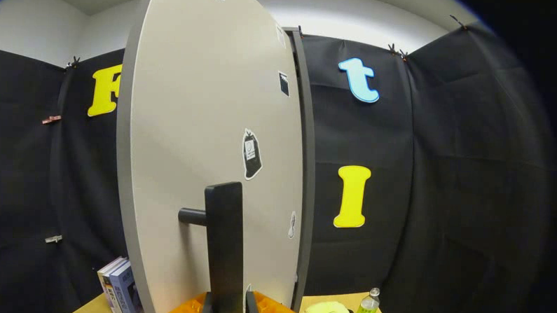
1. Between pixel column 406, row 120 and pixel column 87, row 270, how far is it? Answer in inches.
71.3
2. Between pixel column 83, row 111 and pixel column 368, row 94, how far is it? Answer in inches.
52.6
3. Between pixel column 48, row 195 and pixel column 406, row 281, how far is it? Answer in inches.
72.8
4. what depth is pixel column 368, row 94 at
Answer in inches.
39.4
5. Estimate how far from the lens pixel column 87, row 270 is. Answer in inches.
27.3
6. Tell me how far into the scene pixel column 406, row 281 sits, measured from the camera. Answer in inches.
34.6
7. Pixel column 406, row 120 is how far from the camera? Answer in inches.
40.4
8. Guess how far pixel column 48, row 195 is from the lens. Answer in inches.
25.5
